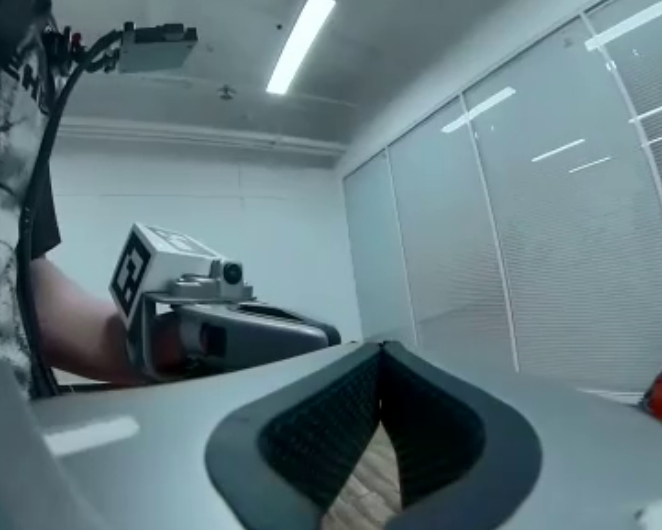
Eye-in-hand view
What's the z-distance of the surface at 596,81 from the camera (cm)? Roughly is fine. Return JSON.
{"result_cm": 90}
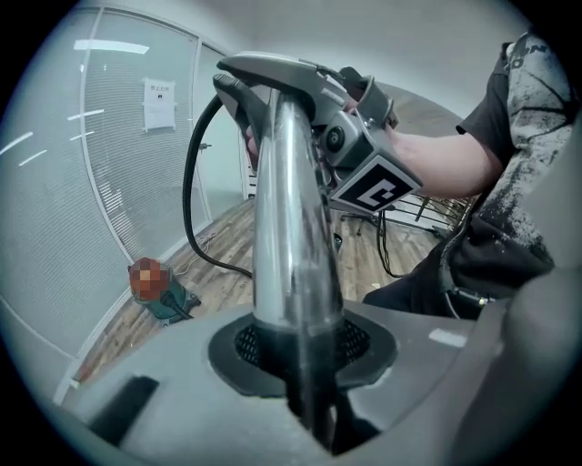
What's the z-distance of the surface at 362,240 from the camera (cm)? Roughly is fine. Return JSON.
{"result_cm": 168}
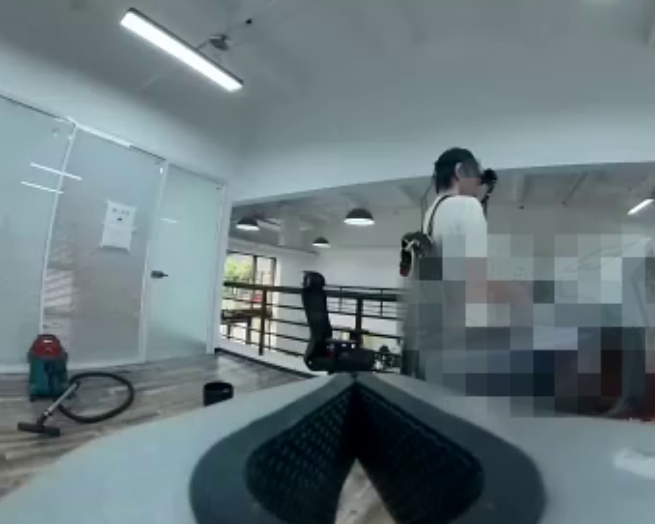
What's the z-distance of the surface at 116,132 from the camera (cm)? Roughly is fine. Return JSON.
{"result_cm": 262}
